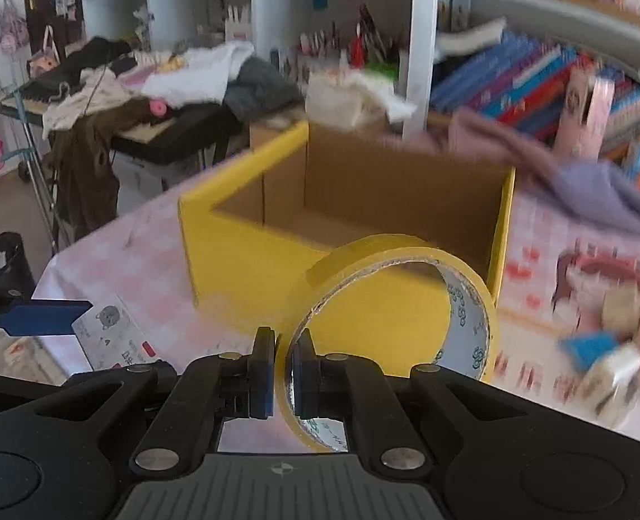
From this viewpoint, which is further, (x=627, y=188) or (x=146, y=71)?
(x=146, y=71)

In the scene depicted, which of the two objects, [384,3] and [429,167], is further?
[384,3]

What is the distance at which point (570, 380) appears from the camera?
0.325 meters

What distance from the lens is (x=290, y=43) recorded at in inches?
37.79

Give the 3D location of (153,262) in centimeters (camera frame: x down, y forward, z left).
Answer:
(0.4, 42.7, 17.9)

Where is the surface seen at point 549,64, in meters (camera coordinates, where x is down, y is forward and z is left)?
(-0.337, 0.602, -0.417)

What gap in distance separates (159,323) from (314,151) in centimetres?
26.2

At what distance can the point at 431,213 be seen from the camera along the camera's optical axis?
0.455m

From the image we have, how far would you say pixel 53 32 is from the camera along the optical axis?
5.400ft

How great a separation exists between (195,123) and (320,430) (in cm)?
69.0

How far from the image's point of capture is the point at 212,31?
3.577 ft

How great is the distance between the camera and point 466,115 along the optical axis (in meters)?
0.631

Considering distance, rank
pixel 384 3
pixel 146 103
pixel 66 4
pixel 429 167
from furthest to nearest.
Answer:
pixel 66 4 → pixel 384 3 → pixel 146 103 → pixel 429 167

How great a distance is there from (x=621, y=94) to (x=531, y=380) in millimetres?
564

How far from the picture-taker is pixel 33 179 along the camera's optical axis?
39.96 inches

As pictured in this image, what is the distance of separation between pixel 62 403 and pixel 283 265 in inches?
9.24

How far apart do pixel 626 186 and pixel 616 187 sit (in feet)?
0.066

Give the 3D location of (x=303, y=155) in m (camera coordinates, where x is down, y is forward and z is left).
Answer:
(-0.120, 0.472, 0.018)

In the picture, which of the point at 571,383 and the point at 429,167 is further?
the point at 429,167

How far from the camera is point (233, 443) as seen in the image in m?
0.312

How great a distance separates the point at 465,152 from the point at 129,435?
2.059 feet

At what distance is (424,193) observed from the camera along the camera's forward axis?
448mm

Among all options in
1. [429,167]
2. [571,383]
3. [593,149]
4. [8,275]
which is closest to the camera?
[571,383]
